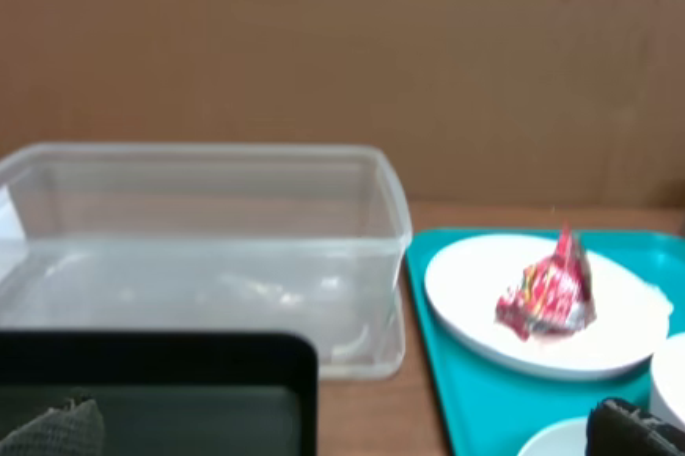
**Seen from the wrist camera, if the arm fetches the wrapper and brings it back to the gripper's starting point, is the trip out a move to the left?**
No.

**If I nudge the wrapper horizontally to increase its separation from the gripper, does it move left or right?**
Right.

